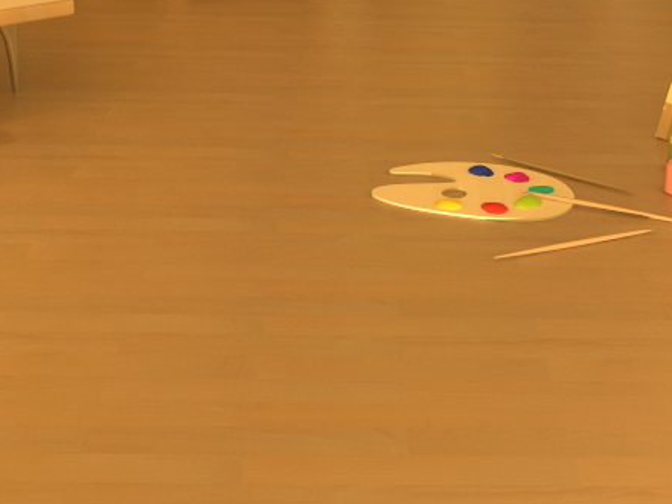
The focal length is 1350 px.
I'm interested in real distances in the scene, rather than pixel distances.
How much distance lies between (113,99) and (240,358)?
4.25 ft

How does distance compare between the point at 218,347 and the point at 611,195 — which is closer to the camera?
the point at 218,347

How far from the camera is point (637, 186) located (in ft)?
8.37

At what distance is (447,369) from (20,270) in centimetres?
73

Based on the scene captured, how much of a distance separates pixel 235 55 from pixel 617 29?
3.63 ft

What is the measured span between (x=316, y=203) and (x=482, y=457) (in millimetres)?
892

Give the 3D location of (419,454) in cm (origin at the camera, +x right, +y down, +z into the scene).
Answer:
(10, 25, 166)

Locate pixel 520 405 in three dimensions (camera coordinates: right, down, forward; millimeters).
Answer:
(242, 201, 1769)

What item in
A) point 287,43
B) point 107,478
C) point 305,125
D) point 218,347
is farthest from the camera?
point 287,43

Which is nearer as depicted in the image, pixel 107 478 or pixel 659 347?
pixel 107 478

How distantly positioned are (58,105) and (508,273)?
125cm

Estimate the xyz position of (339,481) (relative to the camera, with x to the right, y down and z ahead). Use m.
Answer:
(0.00, 0.27, 1.60)

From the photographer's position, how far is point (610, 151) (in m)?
2.74

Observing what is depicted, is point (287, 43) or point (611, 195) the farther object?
point (287, 43)

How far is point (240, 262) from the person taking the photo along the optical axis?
219 cm

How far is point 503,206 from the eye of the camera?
2414 mm

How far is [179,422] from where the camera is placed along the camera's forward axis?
1725 millimetres

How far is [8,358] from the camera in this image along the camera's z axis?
6.17 ft

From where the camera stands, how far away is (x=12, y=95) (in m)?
3.05

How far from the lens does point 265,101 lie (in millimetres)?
3038

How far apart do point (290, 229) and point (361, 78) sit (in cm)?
98

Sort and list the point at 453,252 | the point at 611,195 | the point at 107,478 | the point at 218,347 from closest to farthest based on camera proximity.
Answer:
the point at 107,478, the point at 218,347, the point at 453,252, the point at 611,195

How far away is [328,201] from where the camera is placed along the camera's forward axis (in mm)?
2455
